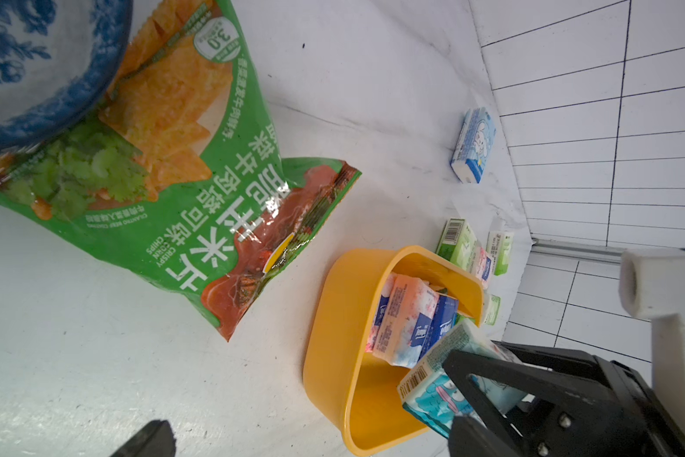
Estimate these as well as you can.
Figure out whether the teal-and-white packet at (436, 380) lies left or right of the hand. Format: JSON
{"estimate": "right"}

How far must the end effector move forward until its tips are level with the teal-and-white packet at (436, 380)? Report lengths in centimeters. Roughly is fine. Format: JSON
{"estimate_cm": 7}

